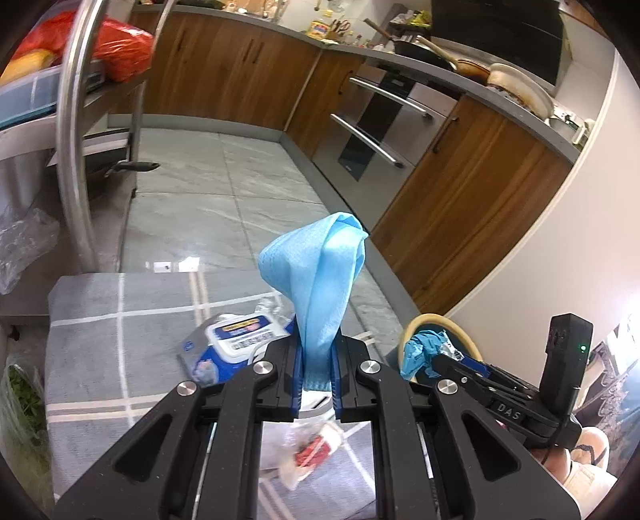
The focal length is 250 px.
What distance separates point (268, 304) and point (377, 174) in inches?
27.85

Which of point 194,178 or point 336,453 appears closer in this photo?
point 336,453

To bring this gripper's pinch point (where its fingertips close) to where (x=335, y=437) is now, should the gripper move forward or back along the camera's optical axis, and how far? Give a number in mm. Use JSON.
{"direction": "forward", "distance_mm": 62}

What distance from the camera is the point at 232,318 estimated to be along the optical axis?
29.5 centimetres

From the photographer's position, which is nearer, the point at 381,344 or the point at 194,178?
the point at 381,344

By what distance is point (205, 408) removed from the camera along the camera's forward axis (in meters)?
0.060

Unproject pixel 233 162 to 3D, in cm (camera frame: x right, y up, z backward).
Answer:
(-42.2, 50.5, -112.5)

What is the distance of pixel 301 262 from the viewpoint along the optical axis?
0.103m

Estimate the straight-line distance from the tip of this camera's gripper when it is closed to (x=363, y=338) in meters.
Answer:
0.296

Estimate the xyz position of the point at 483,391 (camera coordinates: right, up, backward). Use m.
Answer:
(0.127, -0.099, -0.137)

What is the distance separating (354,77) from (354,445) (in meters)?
1.311

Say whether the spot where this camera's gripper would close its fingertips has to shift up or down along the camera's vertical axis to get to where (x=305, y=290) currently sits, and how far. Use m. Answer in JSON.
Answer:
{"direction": "up", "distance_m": 0.023}

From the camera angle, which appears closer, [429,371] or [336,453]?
[429,371]

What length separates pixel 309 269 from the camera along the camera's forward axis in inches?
3.93

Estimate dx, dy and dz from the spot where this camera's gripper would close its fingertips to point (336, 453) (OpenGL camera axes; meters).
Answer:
(0.025, -0.207, -0.114)

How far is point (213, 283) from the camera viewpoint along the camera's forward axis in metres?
0.355

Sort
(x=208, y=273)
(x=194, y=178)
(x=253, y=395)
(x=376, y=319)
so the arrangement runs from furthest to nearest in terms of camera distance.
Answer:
(x=194, y=178) > (x=376, y=319) > (x=208, y=273) > (x=253, y=395)

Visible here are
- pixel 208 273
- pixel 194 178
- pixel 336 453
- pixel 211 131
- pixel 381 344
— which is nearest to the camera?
pixel 336 453

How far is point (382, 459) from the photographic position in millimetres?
43

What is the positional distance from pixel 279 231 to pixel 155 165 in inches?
19.85

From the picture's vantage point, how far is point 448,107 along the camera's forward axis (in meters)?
0.586

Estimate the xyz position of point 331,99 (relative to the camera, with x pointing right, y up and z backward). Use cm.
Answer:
(7.4, 85.1, -107.9)

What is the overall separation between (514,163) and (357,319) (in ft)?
1.896

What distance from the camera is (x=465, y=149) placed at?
571 mm

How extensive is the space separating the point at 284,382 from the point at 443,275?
2.345 ft

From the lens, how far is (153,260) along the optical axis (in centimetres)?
57.3

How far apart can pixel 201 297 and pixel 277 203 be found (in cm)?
75.9
